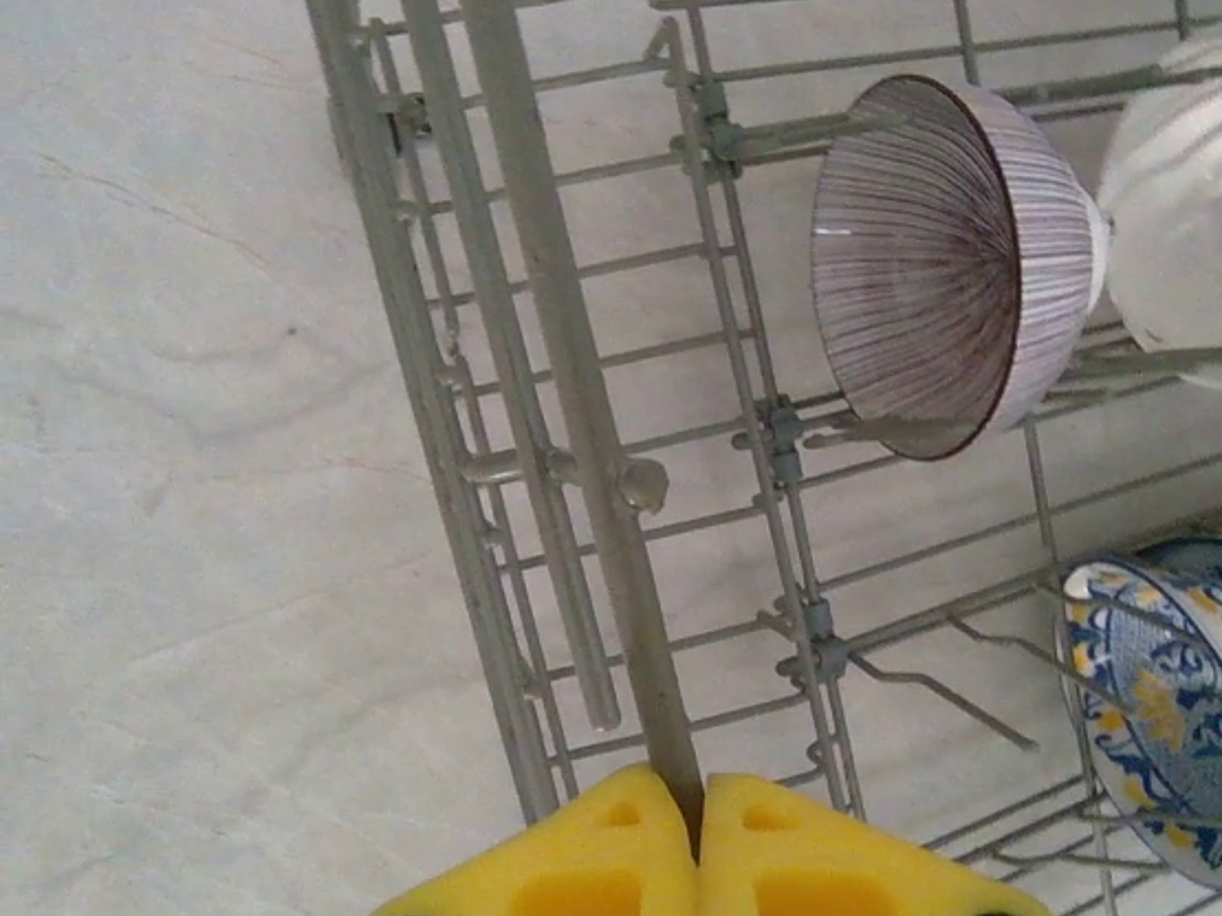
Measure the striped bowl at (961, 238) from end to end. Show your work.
Real span ≈ 10.1 cm
Opposite edges: (913, 456), (989, 94)
Span in pixels = sqrt((989 - 913)^2 + (456 - 94)^2) = 370 px
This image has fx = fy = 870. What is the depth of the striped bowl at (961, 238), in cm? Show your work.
Depth = focal length * real span / span in pixels = 870 * 10.1 / 370 = 23.7 cm
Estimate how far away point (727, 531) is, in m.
0.342
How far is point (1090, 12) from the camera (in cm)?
38.9
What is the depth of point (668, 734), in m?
0.097
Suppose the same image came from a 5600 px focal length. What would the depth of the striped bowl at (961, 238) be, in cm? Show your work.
Depth = focal length * real span / span in pixels = 5600 * 10.1 / 370 = 152.9 cm
